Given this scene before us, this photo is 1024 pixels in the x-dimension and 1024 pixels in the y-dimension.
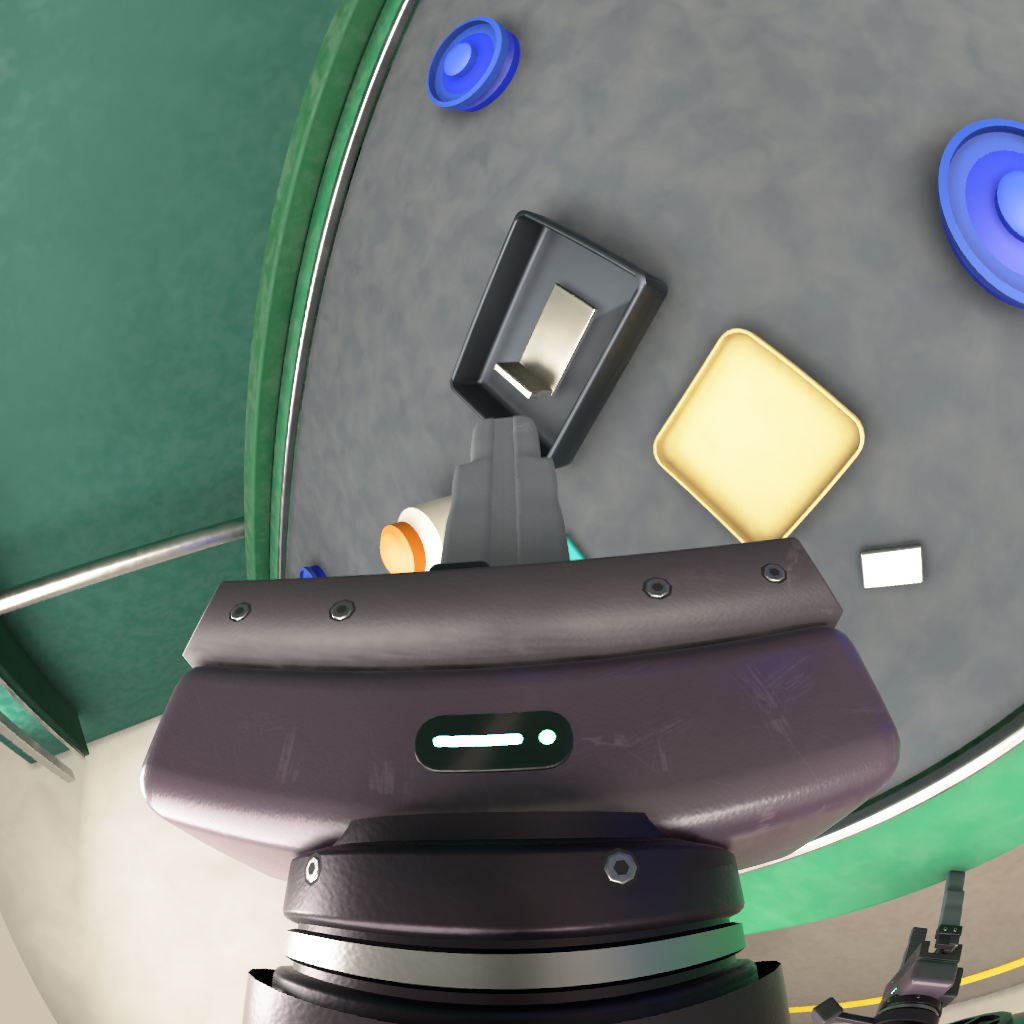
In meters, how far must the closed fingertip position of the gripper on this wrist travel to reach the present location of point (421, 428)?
0.47

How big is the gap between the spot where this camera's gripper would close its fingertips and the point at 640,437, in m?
0.27

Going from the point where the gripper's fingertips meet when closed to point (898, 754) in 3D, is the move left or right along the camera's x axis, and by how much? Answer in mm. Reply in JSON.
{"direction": "right", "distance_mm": 53}

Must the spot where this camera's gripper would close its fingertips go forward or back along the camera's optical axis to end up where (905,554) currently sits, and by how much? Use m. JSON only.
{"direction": "forward", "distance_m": 0.093}

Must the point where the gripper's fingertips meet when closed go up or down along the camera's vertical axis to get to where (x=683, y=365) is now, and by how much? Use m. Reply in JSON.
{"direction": "up", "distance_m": 0.094}

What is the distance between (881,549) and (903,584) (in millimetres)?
32

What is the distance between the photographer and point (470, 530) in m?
0.11

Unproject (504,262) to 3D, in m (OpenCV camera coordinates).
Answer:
(-0.007, -0.230, 0.401)

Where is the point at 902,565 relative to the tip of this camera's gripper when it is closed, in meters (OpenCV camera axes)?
(0.278, 0.061, 0.096)

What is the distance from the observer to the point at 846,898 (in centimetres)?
32.0

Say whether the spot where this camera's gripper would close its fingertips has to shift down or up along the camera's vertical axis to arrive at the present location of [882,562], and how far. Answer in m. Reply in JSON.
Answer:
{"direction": "down", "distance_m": 0.060}

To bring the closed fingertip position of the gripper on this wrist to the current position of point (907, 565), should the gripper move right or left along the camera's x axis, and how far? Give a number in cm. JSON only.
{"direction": "right", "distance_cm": 28.1}

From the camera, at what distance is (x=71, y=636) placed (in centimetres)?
133.1

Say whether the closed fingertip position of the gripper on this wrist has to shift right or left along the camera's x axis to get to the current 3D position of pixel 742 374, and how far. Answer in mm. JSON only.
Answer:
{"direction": "right", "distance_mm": 174}

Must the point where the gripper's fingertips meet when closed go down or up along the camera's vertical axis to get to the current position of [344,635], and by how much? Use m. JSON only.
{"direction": "down", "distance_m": 0.043}

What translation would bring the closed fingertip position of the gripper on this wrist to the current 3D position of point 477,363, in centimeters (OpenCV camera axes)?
(-3.4, -13.2, 32.2)

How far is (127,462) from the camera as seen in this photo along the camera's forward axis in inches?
45.49

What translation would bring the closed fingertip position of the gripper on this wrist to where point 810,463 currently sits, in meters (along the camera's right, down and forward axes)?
(0.218, -0.012, 0.137)

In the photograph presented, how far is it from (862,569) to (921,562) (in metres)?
0.05

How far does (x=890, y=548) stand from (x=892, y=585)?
0.03 m
